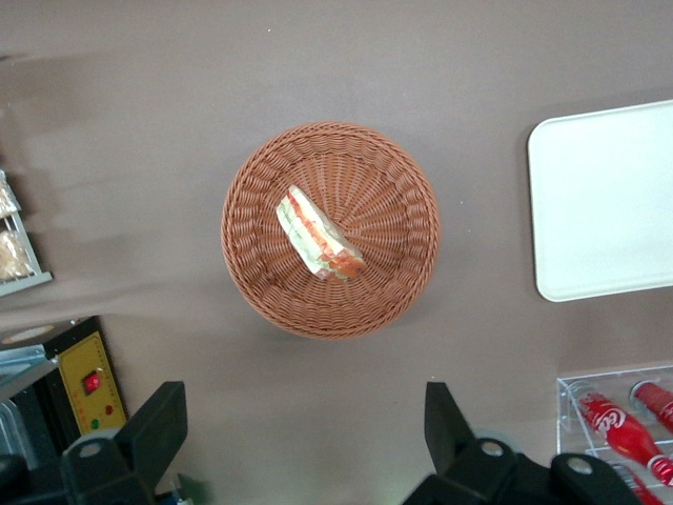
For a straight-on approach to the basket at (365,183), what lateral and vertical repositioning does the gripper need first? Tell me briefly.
51 mm to the right and 87 mm up.

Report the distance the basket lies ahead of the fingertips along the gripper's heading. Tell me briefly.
433 mm from the fingertips.

